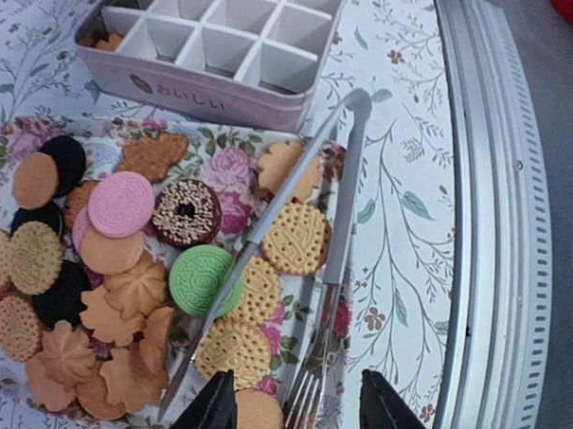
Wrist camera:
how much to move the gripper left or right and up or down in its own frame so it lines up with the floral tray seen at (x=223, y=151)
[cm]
5.4 to the left, 3.8 up
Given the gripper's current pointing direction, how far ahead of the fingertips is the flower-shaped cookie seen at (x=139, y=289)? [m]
0.074
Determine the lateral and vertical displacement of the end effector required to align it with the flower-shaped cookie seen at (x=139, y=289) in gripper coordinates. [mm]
93 to the left, 21 down
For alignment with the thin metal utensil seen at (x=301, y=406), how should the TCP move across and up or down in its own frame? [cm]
0.2 to the right, 9.3 down
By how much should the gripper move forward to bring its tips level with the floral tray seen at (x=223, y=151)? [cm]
15.8
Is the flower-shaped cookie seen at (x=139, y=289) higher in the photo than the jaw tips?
yes
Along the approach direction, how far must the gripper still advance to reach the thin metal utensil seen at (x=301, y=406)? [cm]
5.0
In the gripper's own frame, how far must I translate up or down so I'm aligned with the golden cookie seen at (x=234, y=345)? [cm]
5.2 down
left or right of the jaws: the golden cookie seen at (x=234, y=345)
left
